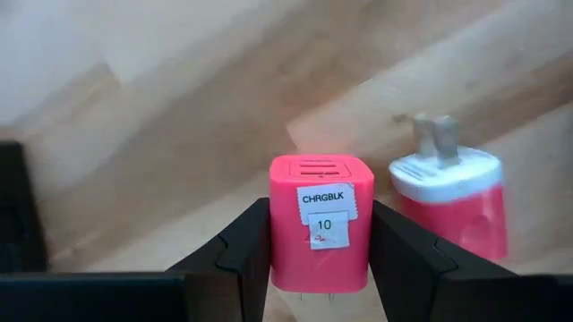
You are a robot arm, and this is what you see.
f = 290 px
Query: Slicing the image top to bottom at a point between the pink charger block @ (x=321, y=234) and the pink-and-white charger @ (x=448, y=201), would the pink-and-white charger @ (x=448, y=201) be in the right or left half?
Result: right
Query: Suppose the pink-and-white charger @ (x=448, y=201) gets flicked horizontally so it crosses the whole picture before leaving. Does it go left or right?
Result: left
